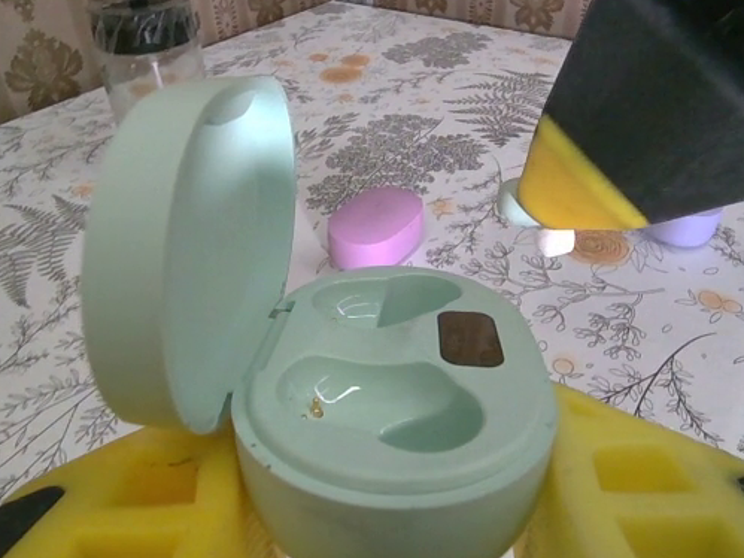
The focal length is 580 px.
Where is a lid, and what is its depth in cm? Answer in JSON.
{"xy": [163, 293], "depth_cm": 5.1}
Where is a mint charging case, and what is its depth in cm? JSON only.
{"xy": [385, 394], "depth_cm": 7.3}
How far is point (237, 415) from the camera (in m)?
0.066
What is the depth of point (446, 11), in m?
0.757
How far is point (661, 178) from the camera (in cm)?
12.6
